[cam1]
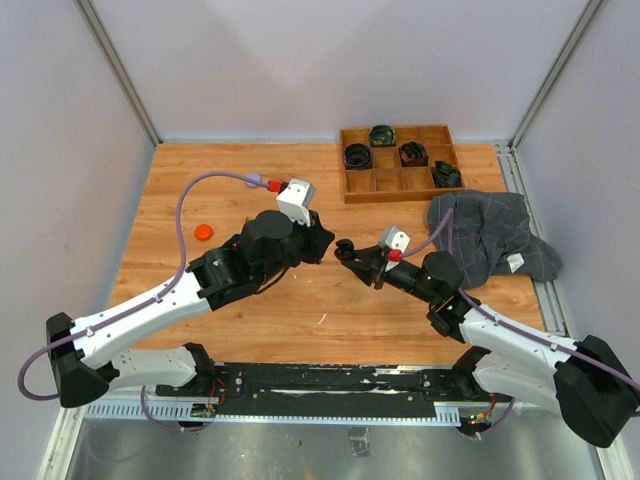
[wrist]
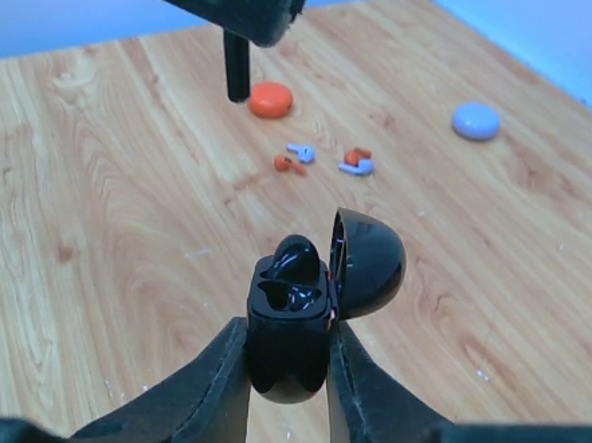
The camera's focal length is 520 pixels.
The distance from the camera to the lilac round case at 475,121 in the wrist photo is 55 centimeters.
